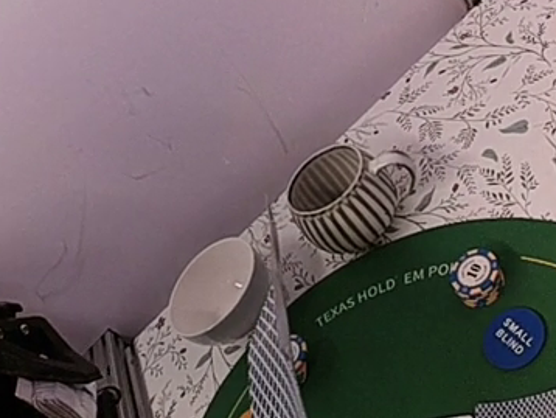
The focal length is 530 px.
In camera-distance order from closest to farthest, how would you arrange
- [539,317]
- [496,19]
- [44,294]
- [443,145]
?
[539,317] → [443,145] → [496,19] → [44,294]

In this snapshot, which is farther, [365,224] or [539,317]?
[365,224]

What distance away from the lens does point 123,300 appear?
73.5 centimetres

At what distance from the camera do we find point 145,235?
0.706 m

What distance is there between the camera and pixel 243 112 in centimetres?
68.1

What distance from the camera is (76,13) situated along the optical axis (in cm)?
55.9

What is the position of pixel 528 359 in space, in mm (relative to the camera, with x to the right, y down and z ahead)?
(175, 107, 335)

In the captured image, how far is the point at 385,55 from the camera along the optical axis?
0.713 m

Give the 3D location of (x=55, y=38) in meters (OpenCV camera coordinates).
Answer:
(-0.262, -0.197, 0.561)

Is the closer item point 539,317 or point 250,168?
point 539,317

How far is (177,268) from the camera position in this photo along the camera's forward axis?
0.743 metres

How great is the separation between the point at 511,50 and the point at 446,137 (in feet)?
0.461

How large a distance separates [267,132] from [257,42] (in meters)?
0.122

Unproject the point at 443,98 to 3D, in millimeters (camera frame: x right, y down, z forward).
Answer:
(190, -127, 582)

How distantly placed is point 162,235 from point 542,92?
50.9cm

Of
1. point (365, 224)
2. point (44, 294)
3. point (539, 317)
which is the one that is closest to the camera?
point (539, 317)

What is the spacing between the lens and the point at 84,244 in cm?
68.1

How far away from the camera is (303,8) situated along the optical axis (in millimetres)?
647

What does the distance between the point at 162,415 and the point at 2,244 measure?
31.0cm

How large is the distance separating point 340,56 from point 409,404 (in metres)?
0.474

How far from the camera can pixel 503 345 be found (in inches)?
13.93

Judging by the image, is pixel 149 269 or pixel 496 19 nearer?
pixel 496 19

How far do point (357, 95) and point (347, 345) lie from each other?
0.393 meters
